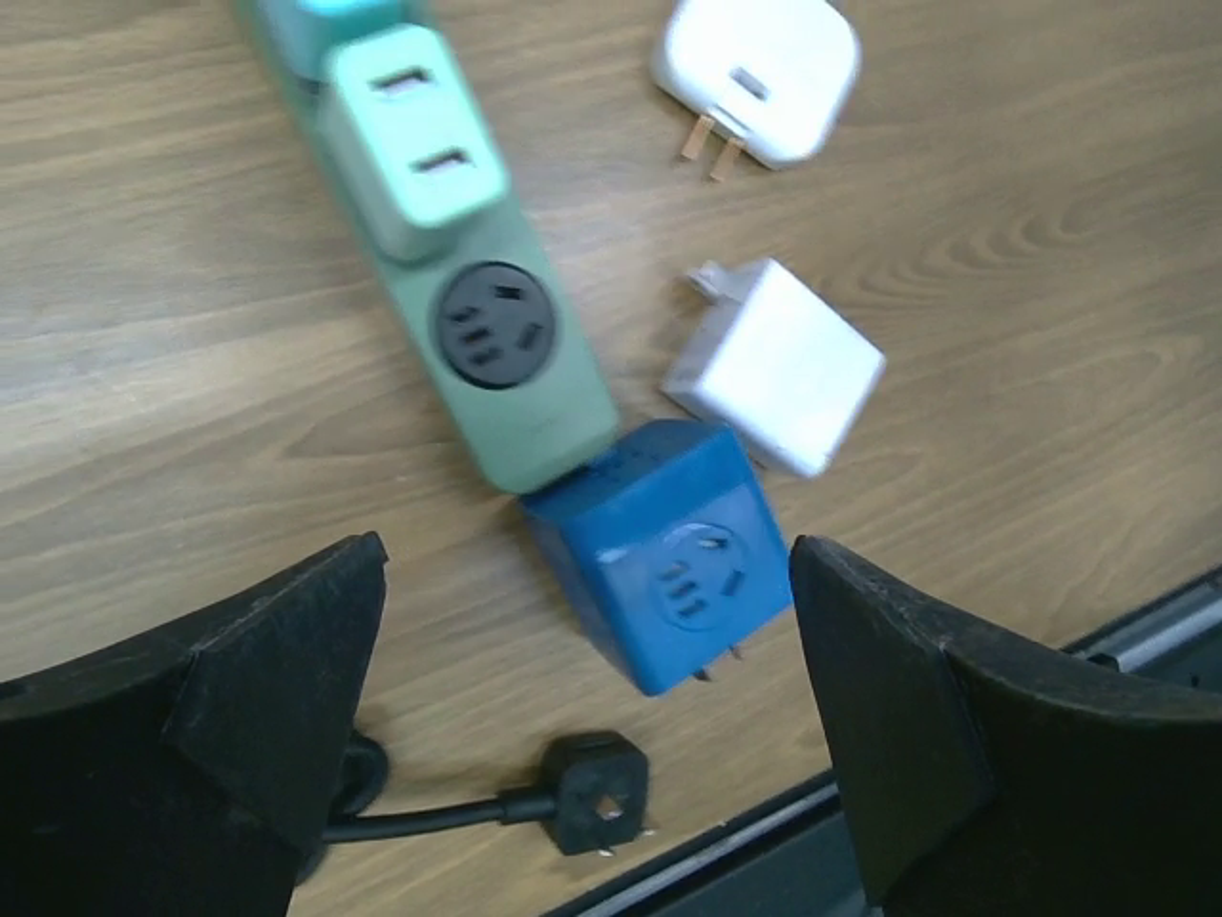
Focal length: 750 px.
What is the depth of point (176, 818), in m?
0.080
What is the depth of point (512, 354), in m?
0.216
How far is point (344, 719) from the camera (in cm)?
13.0
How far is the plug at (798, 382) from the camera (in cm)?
25.8
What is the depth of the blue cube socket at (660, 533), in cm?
22.5
